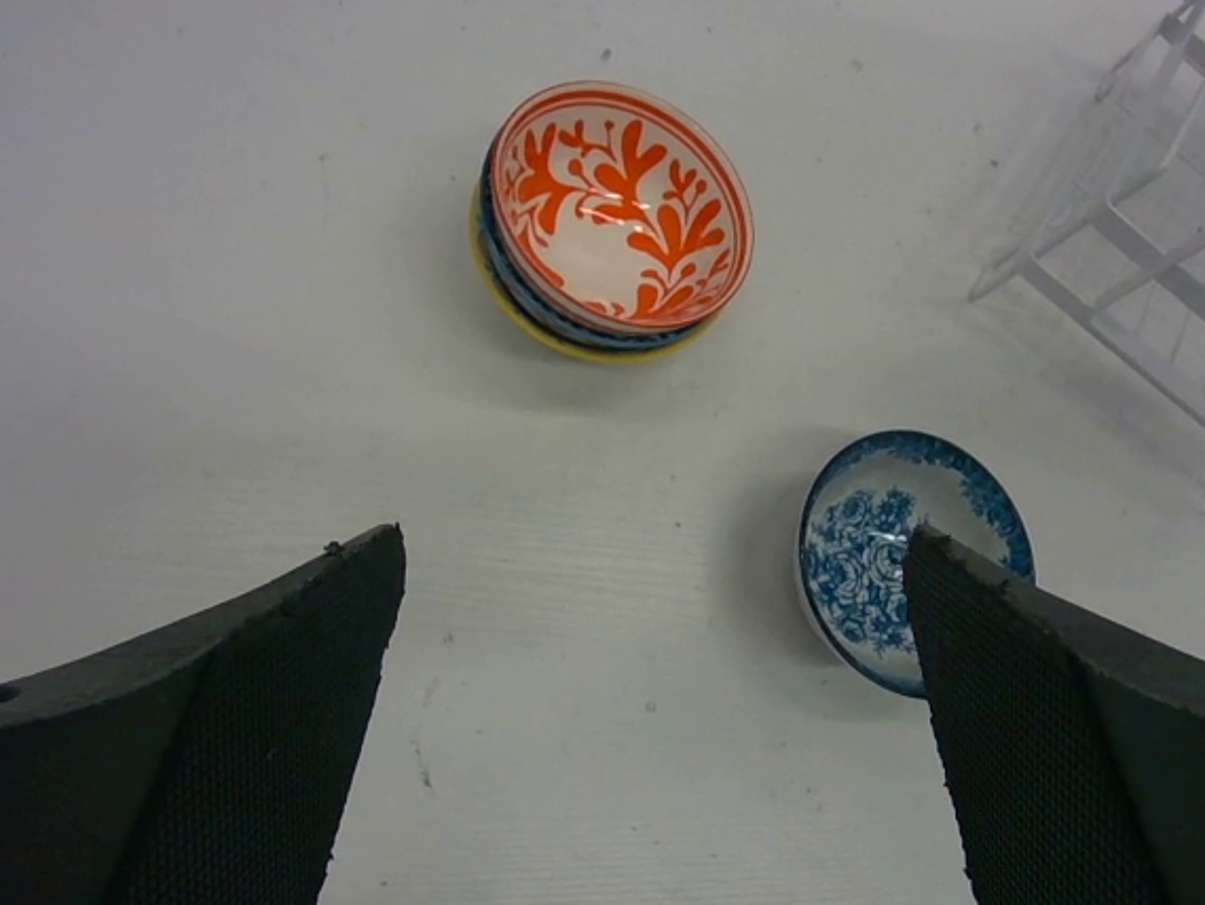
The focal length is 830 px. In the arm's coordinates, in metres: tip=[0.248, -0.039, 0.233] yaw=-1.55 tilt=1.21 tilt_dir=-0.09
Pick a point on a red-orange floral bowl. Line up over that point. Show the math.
Red-orange floral bowl: pixel (622, 208)
Going straight down, the gripper lands at: (508, 679)
Gap right in the image ≈ 0.032 m
Gap up in the image ≈ 0.210 m
Image right, in the arm's axes = (cos(yaw), sin(yaw)) = (cos(-1.55), sin(-1.55)) = (0.021, -1.000)
Image up, in the arm's axes = (-sin(yaw), cos(yaw)) = (1.000, 0.021)
Move = gap right × image right + gap up × image up = 0.032 × (0.021, -1.000) + 0.210 × (1.000, 0.021) = (0.211, -0.028) m
Goal = tip + move = (0.248, -0.039) + (0.211, -0.028) = (0.459, -0.067) m
Length of the move = √(0.211² + (-0.028)²) = 0.213 m
Lined up already (within 0.02 m)? 0.213 ≥ 0.02, so no
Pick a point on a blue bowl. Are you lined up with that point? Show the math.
Blue bowl: pixel (895, 481)
Going straight down, the gripper lands at: (508, 679)
Gap right in the image ≈ 0.175 m
Gap up in the image ≈ 0.094 m
Image right, in the arm's axes = (cos(yaw), sin(yaw)) = (cos(-1.55), sin(-1.55)) = (0.021, -1.000)
Image up, in the arm's axes = (-sin(yaw), cos(yaw)) = (1.000, 0.021)
Move = gap right × image right + gap up × image up = 0.175 × (0.021, -1.000) + 0.094 × (1.000, 0.021) = (0.098, -0.173) m
Goal = tip + move = (0.248, -0.039) + (0.098, -0.173) = (0.346, -0.212) m
Length of the move = √(0.098² + (-0.173)²) = 0.199 m
Lined up (within 0.02 m)? 0.199 ≥ 0.02, so no
